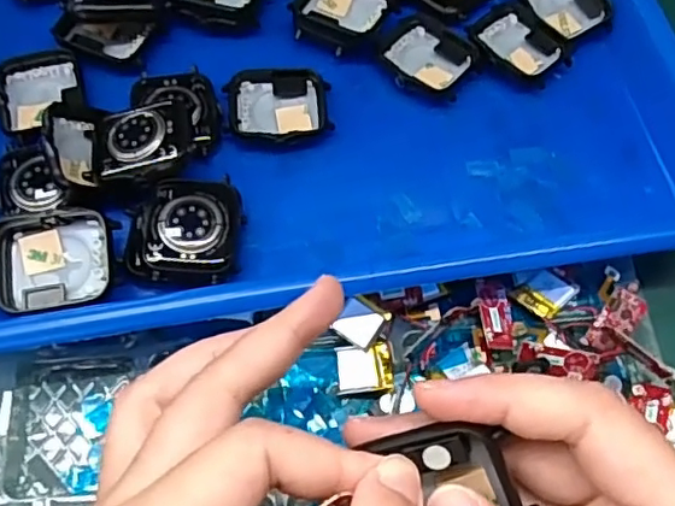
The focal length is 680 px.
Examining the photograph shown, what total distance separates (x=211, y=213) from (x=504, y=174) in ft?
0.432

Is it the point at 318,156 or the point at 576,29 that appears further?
the point at 576,29

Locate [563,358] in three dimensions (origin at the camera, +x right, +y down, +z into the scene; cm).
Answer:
(8.7, 4.0, 26.3)

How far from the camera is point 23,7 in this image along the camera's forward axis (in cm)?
31.8

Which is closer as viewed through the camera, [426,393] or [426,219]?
[426,393]

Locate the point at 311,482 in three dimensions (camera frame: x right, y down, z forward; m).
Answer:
(-0.006, 0.054, 0.163)

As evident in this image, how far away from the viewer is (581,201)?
0.298 metres

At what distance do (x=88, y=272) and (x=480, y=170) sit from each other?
0.170 m

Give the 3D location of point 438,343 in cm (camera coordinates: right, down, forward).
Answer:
(4.0, 3.6, 27.5)

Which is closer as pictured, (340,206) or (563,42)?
(340,206)

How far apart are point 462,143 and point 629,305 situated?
0.098m

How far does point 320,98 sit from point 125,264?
0.113 metres

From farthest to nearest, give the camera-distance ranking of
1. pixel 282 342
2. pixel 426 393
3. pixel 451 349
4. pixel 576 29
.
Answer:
1. pixel 576 29
2. pixel 451 349
3. pixel 282 342
4. pixel 426 393

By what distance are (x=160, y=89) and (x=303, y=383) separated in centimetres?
14.3

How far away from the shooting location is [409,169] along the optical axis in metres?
0.300

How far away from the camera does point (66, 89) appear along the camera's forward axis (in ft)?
0.982

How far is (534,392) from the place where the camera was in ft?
0.546

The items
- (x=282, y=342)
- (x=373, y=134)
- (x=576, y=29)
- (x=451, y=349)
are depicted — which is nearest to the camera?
(x=282, y=342)

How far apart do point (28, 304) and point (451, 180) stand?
0.585 feet

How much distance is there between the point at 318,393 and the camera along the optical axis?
26.3cm

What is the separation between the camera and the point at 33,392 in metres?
0.260

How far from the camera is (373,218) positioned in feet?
0.948

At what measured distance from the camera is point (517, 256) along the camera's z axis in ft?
0.933
